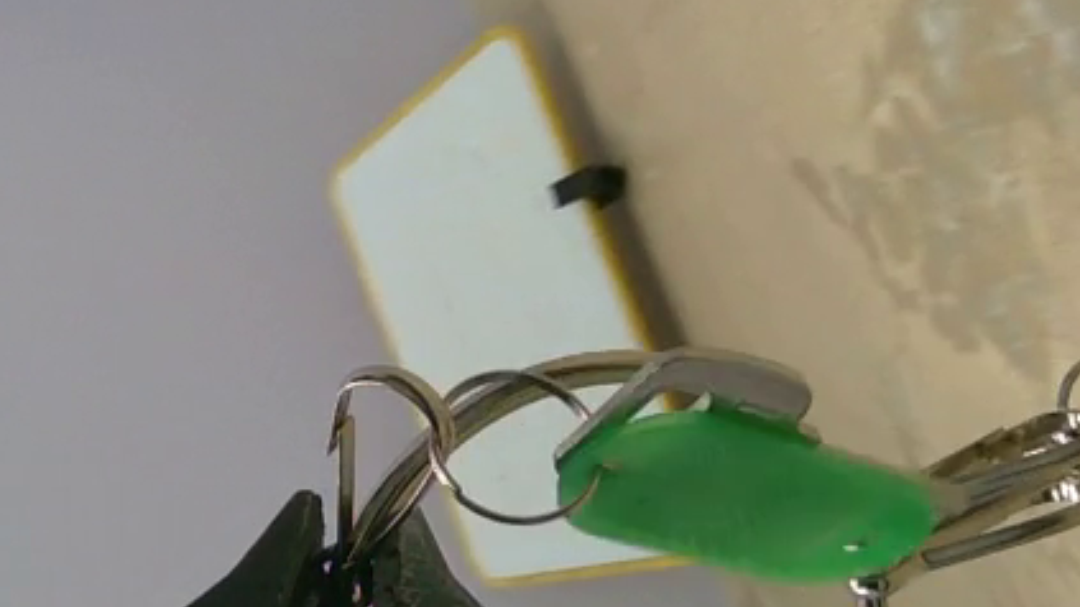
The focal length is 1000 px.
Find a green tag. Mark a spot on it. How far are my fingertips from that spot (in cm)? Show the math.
Where the fingertips would meet: at (356, 517), depth ≈ 14.8 cm
Green tag: at (695, 470), depth ≈ 12.9 cm
Ahead = object depth − fingertip depth = 12.9 − 14.8 = -1.9 cm
Right of the fingertips ≈ 4.5 cm
Down from the fingertips ≈ -0.9 cm
Straight-line distance = √(ahead² + right² + down²) = √((-1.9)² + 4.5² + (-0.9)²) = 5.0 cm
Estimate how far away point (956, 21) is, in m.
0.229
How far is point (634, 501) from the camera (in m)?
0.130
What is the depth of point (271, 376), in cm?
69.1
